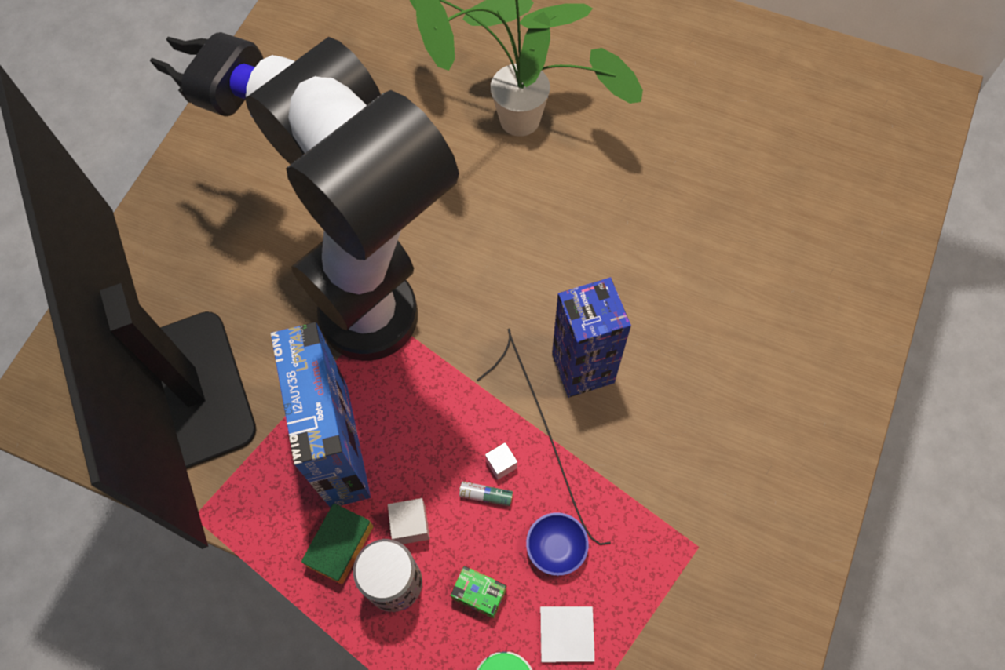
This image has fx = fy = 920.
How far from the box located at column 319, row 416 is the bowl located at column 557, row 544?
1.2 feet.
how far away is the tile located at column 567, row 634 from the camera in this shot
3.8 feet.
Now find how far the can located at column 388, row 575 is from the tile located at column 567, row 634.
0.8 feet.
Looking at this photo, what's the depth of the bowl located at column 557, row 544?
4.0 feet.
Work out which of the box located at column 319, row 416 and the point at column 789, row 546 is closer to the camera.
The box located at column 319, row 416.
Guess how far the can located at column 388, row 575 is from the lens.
3.6 feet.
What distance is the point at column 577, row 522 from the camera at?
3.9 feet.
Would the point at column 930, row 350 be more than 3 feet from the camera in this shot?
Yes.
